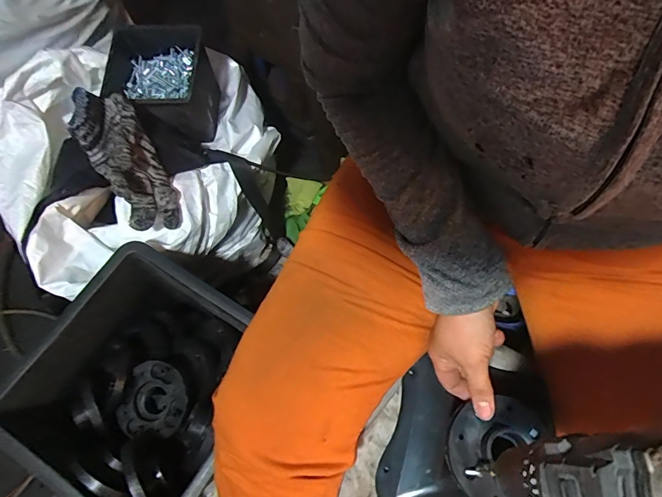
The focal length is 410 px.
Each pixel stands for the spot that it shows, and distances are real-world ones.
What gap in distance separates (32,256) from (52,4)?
0.506 meters

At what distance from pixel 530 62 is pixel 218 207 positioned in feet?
1.662

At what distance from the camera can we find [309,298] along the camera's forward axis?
371 mm

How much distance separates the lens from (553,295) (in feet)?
1.417

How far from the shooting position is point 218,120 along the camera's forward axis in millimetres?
676

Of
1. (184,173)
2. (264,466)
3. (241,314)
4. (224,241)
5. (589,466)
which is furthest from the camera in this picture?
(224,241)

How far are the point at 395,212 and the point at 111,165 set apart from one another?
37.1 centimetres

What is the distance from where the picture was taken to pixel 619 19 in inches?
6.90

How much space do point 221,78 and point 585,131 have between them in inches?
24.87

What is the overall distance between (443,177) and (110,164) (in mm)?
412

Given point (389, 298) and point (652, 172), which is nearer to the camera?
point (652, 172)

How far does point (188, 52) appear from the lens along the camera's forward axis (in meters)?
0.618

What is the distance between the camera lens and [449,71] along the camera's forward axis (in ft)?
0.771

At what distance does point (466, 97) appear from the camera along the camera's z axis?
0.237m

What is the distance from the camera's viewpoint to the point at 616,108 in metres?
0.186

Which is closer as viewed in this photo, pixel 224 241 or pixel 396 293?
pixel 396 293

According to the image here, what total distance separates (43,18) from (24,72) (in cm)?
28.3

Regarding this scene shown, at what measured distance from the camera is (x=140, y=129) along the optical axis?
21.22 inches

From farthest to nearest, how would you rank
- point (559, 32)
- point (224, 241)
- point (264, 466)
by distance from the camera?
point (224, 241) → point (264, 466) → point (559, 32)

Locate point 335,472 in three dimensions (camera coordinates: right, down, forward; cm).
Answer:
(0.4, 20.5, 37.2)

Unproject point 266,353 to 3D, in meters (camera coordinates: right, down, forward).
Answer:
(-0.058, 0.093, 0.361)

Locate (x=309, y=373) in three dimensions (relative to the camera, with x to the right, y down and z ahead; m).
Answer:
(-0.018, 0.108, 0.352)

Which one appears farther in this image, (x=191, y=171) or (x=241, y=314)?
(x=191, y=171)
